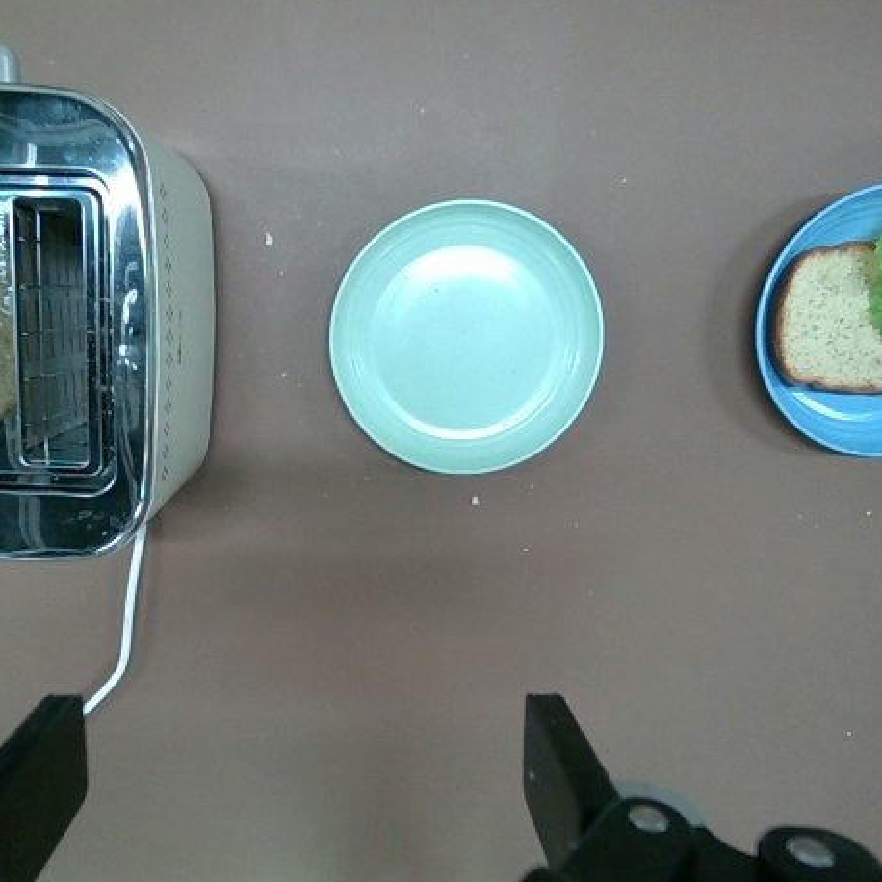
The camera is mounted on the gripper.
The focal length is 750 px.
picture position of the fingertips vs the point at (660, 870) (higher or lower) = higher
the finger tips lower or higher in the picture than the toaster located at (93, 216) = lower
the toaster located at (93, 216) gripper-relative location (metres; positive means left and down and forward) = (+0.122, -0.150, +0.225)
